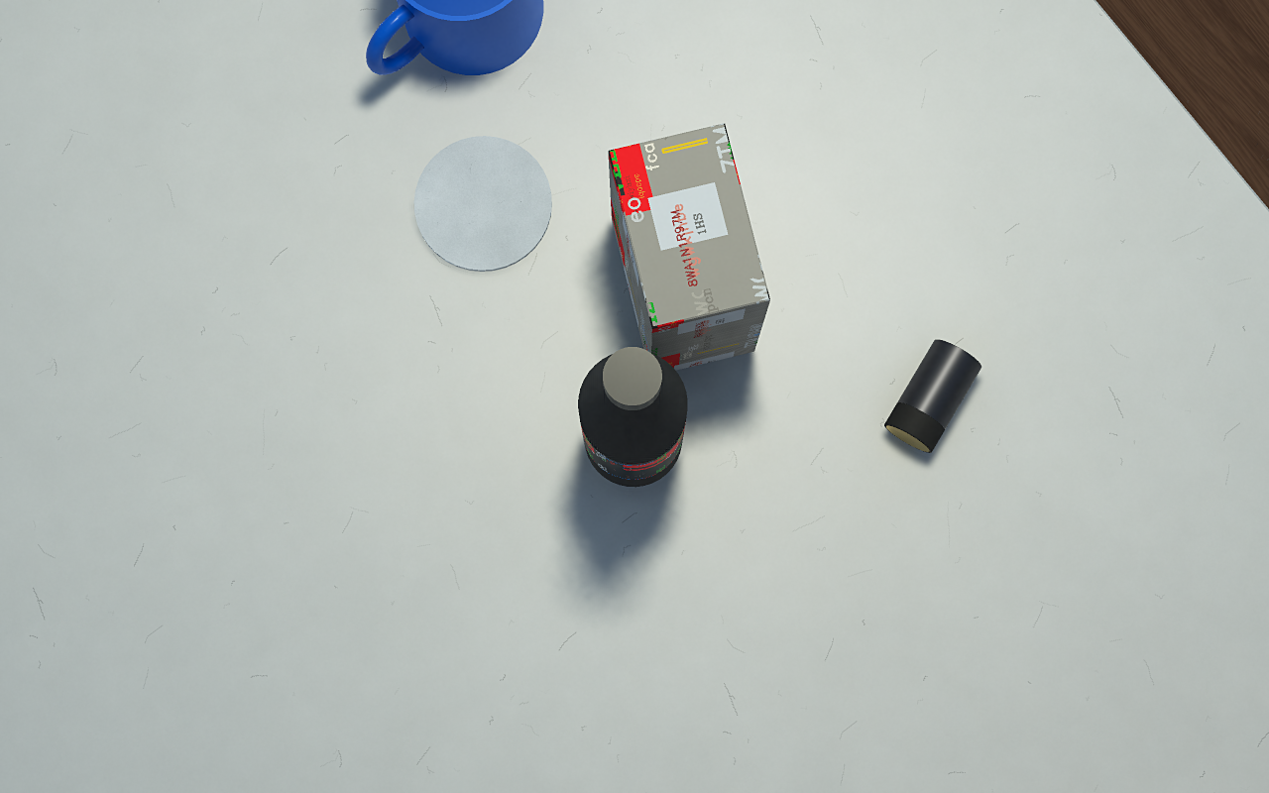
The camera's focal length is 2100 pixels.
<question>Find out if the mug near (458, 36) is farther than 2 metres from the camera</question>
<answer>No.</answer>
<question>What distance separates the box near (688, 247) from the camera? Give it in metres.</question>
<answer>1.14</answer>
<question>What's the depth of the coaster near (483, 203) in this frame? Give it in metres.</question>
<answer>1.30</answer>
